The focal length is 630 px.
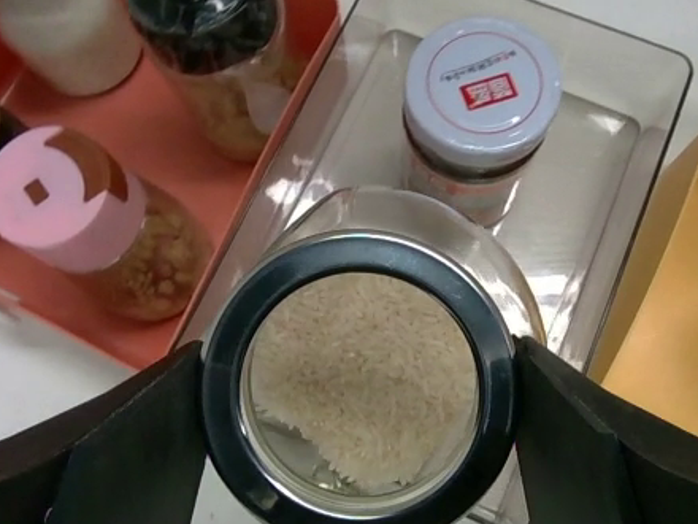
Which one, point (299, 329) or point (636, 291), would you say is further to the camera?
point (636, 291)

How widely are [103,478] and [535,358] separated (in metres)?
0.081

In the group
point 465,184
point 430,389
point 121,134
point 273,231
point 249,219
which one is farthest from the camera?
point 121,134

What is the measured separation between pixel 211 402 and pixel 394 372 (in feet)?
0.127

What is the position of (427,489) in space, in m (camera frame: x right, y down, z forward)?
(0.016, 0.047, 0.127)

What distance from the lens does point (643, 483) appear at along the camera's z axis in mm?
71

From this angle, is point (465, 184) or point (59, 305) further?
point (59, 305)

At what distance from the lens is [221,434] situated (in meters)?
0.131

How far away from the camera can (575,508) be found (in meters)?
0.096

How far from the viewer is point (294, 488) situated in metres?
0.129

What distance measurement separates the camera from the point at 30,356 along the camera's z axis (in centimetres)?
32.4

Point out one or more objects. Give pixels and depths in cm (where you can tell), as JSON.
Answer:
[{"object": "yellow tray", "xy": [684, 315], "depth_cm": 30.2}, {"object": "wide clear jar", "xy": [359, 410]}, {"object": "clear tray", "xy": [621, 188]}, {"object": "lilac-lidded jar", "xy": [481, 84], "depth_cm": 23.9}]

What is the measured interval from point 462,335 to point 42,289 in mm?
270

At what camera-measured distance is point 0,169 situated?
231mm

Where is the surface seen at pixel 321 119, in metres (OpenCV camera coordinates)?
(-0.014, -0.074, 0.328)

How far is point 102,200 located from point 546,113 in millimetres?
165

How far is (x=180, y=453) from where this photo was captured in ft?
0.404

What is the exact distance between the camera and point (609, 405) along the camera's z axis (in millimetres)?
96
